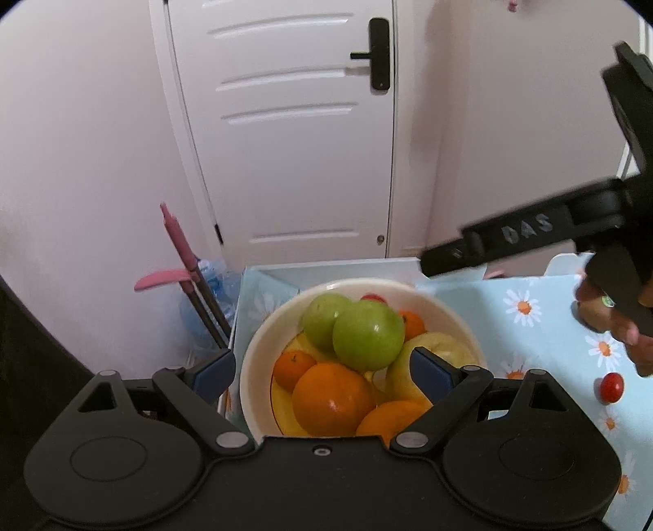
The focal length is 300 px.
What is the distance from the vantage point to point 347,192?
1.222 metres

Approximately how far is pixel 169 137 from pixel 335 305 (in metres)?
1.068

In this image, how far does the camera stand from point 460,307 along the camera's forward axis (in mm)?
314

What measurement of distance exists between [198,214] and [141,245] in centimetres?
47.1

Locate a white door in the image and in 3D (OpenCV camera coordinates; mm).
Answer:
(294,135), at (-107, -549, 1040)

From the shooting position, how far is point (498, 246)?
0.398 ft

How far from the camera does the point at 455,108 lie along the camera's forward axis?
2.829 feet

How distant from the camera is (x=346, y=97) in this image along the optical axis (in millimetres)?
940

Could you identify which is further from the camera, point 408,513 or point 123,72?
point 123,72

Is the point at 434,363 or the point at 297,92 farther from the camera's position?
the point at 297,92

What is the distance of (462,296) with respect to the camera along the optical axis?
1.061ft

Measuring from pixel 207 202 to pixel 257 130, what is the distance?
39.1 centimetres

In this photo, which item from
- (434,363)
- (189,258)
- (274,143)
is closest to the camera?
(434,363)

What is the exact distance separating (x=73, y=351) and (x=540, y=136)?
1.124 meters

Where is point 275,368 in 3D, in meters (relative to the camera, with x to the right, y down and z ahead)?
(-0.040, 0.071, 0.245)

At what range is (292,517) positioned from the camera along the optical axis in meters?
0.040

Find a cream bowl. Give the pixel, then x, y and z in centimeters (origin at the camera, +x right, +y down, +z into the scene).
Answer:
(253, 351), at (-5.9, 5.9, 25.1)

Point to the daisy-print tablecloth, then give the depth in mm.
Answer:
[543, 327], 281 mm

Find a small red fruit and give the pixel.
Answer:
(612, 387)

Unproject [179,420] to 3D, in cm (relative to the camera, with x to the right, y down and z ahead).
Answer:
(-3.8, 3.7, 6.9)

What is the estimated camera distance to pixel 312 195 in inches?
48.48
